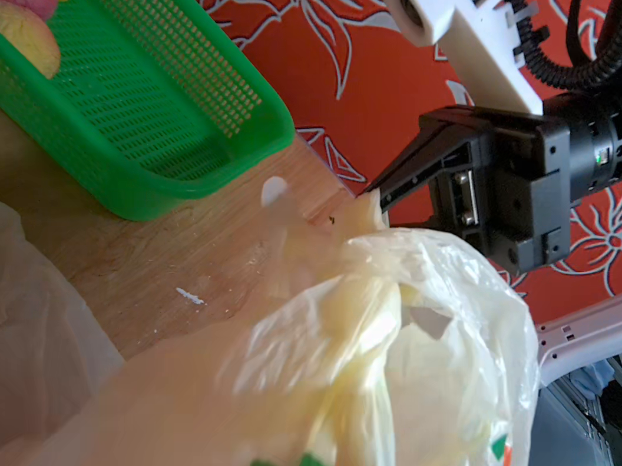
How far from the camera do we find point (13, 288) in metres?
0.334

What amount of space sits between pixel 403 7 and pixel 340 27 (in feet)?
1.841

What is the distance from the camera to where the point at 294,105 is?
2.584ft

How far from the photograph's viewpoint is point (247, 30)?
0.770 meters

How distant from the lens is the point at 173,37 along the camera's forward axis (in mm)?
551

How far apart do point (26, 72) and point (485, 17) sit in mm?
328

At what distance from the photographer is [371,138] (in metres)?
0.747

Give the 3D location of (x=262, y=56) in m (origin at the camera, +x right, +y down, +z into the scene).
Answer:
(-0.081, -0.301, 0.777)

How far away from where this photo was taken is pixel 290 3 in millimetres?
714

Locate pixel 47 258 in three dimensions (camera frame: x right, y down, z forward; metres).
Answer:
(-0.212, 0.022, 0.361)

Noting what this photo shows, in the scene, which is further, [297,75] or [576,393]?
[576,393]

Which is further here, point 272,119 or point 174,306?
point 272,119

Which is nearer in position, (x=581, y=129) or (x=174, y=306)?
(x=581, y=129)

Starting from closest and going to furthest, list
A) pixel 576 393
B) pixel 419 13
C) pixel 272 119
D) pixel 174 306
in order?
pixel 419 13
pixel 174 306
pixel 272 119
pixel 576 393

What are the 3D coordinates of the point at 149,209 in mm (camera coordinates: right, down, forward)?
(-146, -19, 400)

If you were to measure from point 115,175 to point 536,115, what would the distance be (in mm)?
317

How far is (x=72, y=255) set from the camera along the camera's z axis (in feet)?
1.226

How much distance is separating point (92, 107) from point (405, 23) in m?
0.402

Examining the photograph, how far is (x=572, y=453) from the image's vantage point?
681mm

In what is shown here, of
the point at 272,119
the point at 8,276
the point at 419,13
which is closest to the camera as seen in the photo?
the point at 419,13

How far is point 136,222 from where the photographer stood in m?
0.428

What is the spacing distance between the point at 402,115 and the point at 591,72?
533mm

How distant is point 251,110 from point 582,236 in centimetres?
58.9
